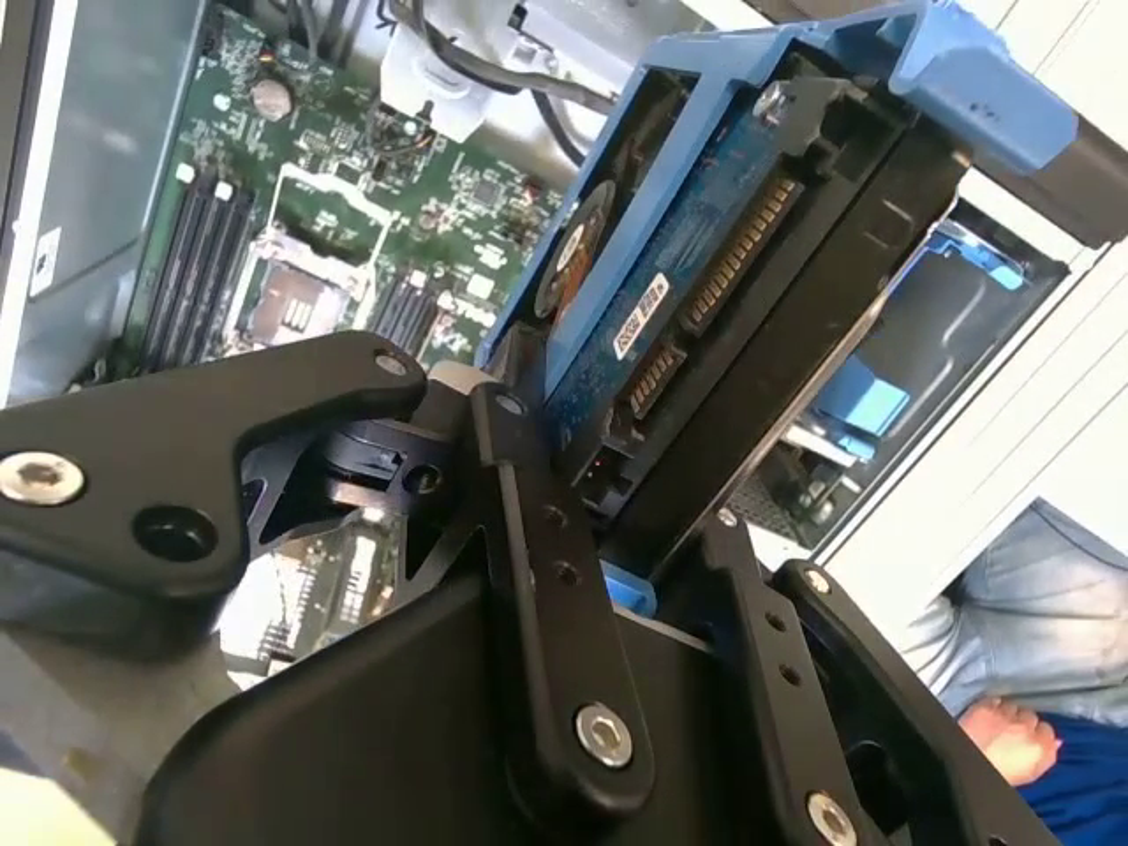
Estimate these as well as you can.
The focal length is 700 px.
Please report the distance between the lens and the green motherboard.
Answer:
41.3 centimetres or so.
